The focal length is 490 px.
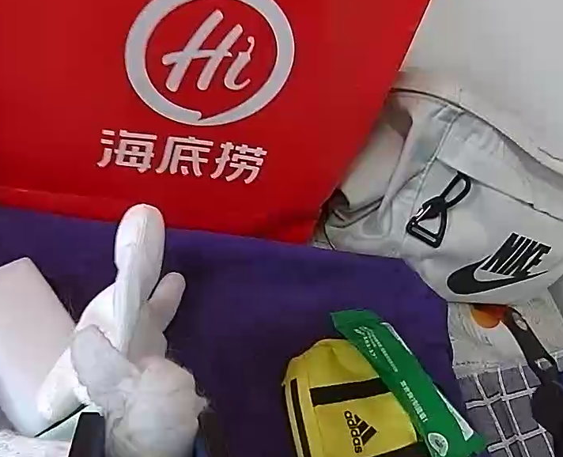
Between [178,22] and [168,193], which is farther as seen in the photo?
[168,193]

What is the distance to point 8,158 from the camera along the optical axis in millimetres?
241

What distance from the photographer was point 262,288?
332 mm

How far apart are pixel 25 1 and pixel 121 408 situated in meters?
0.184

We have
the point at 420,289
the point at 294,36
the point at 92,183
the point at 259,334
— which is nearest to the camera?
the point at 294,36

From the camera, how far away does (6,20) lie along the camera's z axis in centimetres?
18.6

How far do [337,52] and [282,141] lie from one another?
6.4 centimetres

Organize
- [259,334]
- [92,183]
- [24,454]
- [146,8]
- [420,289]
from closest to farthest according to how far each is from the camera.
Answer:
[24,454], [146,8], [92,183], [259,334], [420,289]

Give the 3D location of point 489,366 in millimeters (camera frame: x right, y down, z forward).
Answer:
(197, 114, 405)

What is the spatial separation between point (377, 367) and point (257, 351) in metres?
0.077

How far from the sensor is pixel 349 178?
365mm

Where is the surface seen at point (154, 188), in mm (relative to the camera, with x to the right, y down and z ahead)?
(-74, -24, 282)

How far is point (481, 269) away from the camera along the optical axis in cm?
40.1

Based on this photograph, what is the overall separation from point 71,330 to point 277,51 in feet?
0.577

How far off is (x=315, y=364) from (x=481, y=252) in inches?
7.76

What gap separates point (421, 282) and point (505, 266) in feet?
0.339

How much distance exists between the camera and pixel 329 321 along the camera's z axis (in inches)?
13.55

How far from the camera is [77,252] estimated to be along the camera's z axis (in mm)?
274

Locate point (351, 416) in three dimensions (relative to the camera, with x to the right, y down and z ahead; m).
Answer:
(0.045, 0.106, 0.268)

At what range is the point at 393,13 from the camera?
0.245 metres

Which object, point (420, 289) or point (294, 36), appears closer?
point (294, 36)

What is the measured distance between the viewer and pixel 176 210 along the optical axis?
300 millimetres
